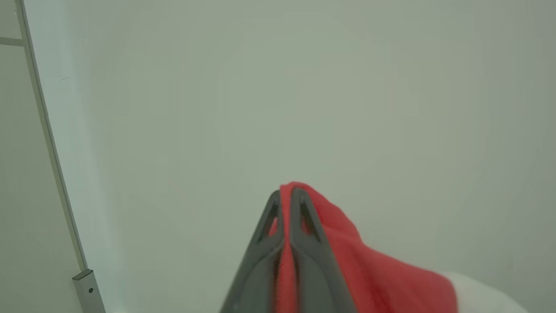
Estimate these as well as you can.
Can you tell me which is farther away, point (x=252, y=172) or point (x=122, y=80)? point (x=122, y=80)
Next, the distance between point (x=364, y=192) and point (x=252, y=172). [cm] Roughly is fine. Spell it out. twenty-one centimetres
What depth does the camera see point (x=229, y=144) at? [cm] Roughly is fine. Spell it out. fifty-eight centimetres
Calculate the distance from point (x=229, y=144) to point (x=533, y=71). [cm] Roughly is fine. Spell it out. forty-eight centimetres
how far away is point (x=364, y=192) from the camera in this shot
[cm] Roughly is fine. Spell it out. forty-nine centimetres
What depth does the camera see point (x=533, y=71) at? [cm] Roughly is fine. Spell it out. thirty-eight centimetres
